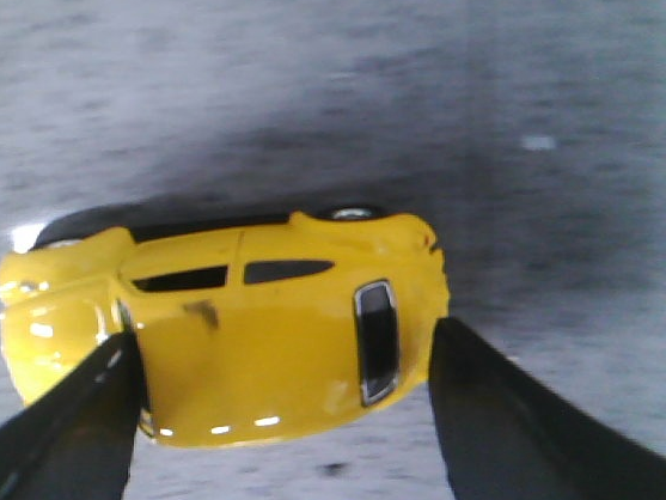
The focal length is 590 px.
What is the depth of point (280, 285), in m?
0.110
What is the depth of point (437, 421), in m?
0.112
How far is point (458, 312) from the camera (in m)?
0.152
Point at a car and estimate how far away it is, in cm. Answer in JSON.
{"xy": [281, 325], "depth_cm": 10.8}
